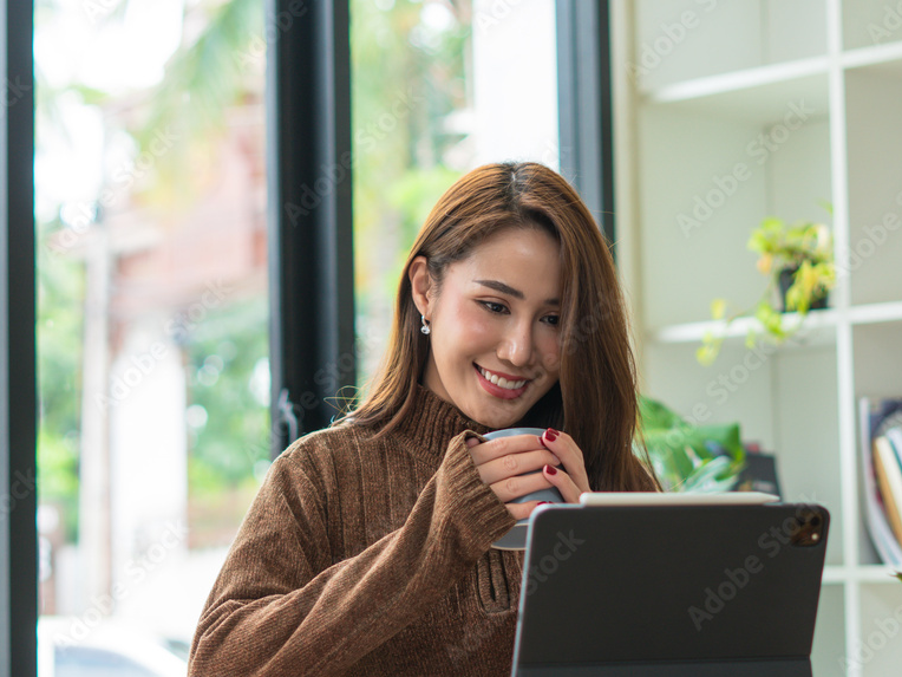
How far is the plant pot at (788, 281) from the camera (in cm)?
413.1
